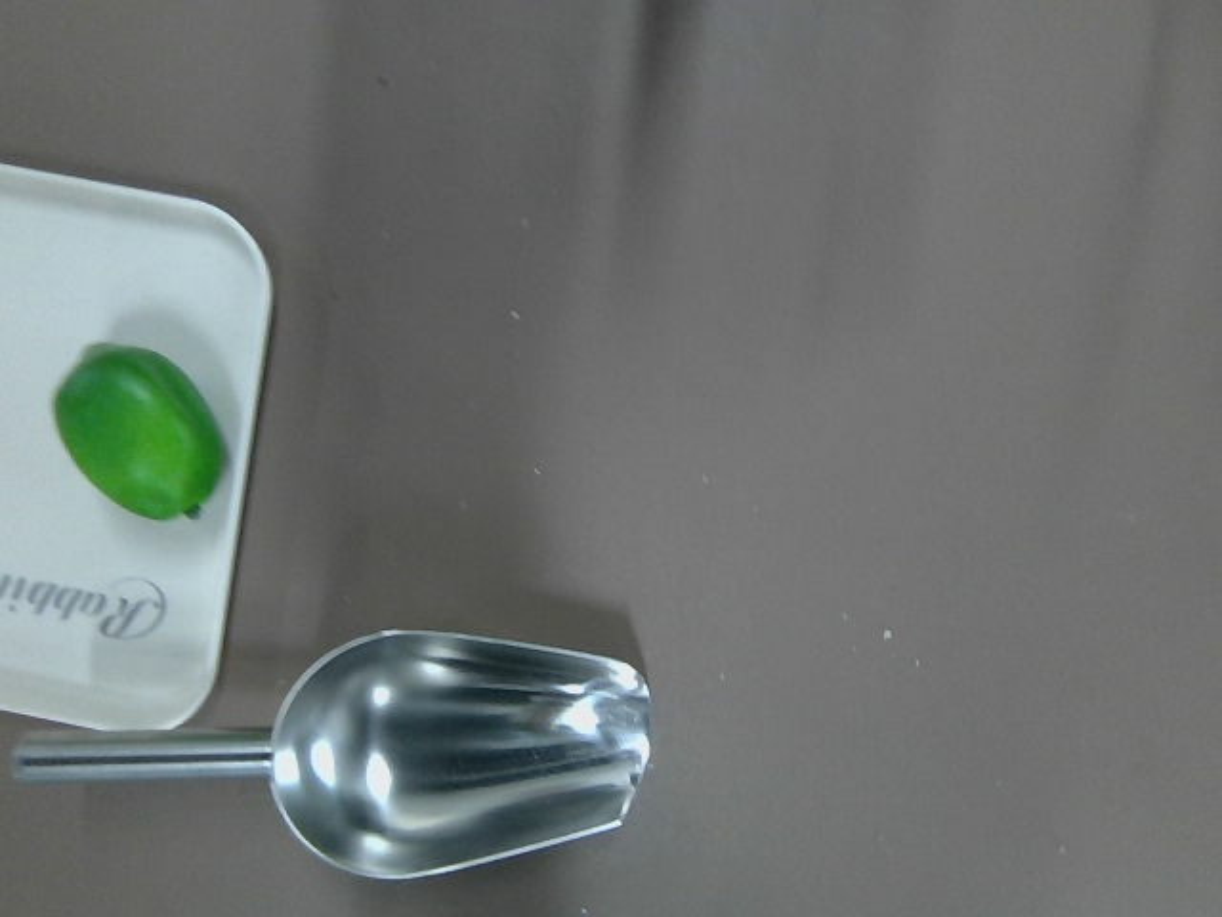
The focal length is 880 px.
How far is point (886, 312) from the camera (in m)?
0.359
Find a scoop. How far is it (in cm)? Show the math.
Location: (426, 753)
Edge pixels: (14, 754), (648, 754)
Size in pixels = 648 - 14 = 634 px
Real size ≈ 23.9 cm
Depth = focal length · real size / size in pixels = 880 · 23.9 / 634 = 33.2 cm
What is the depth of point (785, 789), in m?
0.377
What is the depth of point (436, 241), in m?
0.360
